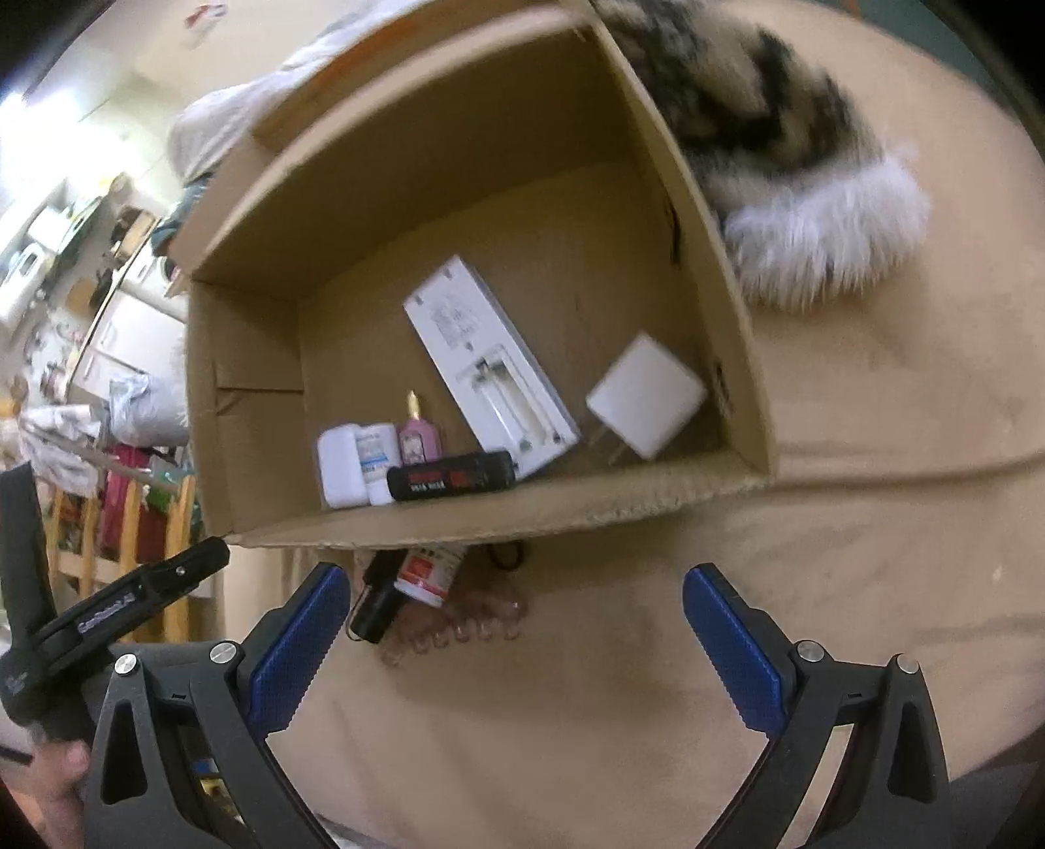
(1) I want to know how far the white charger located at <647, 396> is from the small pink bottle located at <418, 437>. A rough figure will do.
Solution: approx 13 centimeters
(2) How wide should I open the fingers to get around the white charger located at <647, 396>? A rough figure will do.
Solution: About 4 centimeters across.
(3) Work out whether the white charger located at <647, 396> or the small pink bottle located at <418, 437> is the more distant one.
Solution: The small pink bottle is more distant.
